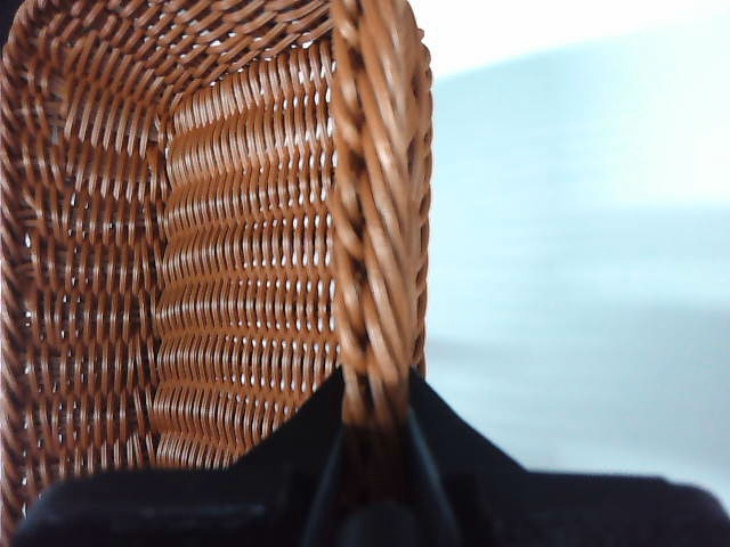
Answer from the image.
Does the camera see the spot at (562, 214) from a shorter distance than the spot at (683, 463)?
No.
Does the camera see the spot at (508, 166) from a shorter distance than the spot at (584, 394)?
No.
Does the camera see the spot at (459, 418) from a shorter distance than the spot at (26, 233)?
Yes.
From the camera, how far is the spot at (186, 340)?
~242 millimeters.
